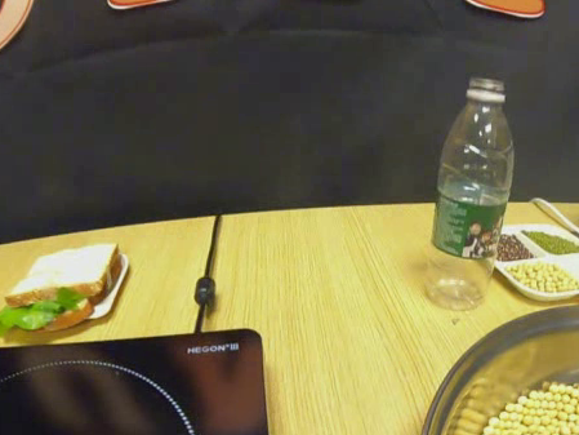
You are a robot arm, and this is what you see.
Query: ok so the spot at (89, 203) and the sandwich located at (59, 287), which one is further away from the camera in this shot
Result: the spot at (89, 203)
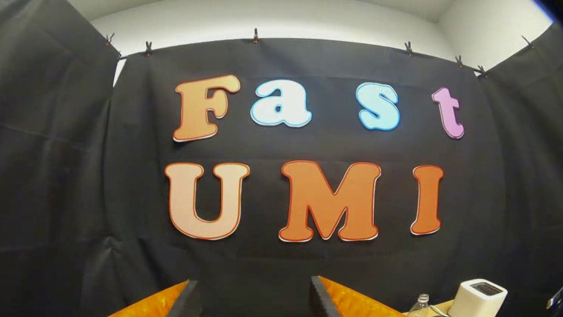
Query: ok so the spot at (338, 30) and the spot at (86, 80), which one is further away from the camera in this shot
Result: the spot at (338, 30)
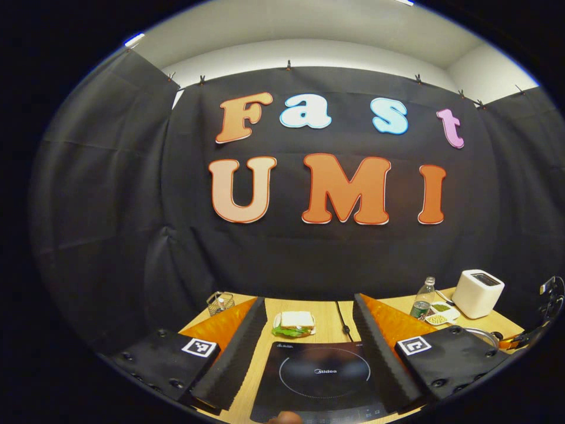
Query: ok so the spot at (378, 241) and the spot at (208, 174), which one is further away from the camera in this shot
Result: the spot at (208, 174)
